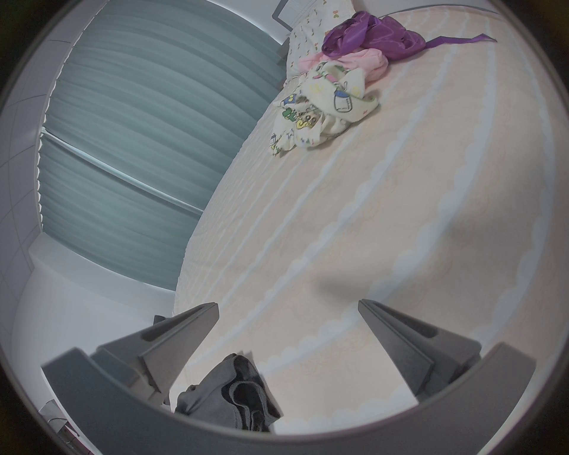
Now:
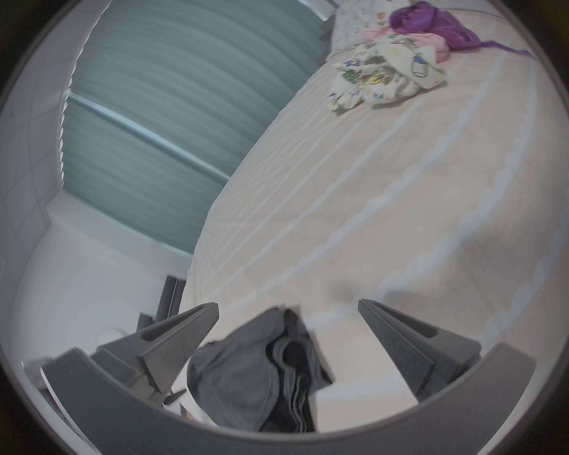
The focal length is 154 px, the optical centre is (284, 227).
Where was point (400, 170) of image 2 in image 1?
[320, 229]
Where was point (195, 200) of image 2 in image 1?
[173, 237]
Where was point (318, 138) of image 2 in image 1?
[264, 183]
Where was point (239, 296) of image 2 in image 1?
[210, 341]
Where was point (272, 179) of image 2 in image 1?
[231, 224]
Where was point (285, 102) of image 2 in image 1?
[248, 132]
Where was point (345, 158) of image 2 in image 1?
[280, 210]
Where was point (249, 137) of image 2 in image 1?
[218, 169]
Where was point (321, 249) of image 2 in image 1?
[260, 305]
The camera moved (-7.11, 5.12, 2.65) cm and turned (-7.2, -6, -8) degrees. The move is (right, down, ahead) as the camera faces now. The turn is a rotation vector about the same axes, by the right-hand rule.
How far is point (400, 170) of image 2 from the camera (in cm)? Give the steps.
In image 1: (320, 229)
Lens distortion: too large to triangulate
Depth ~ 14.2 cm
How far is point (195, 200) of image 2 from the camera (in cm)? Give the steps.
In image 1: (173, 237)
Lens distortion: too large to triangulate
Depth ~ 166.9 cm
